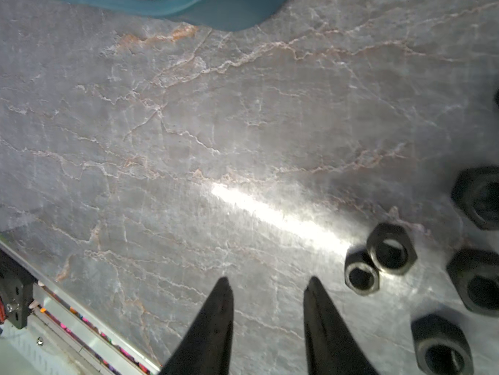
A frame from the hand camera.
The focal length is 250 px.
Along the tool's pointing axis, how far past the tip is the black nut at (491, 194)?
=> 2.9 cm
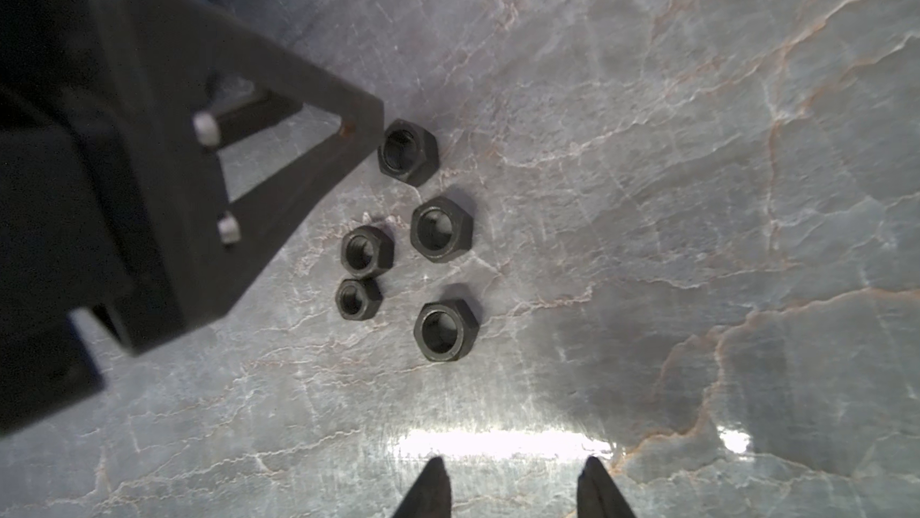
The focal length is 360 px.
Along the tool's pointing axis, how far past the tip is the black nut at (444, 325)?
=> 7.2 cm
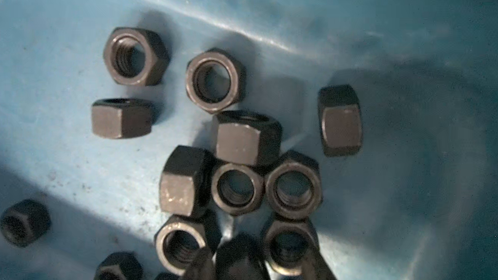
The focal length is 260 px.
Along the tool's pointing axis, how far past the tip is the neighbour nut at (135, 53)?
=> 4.1 cm
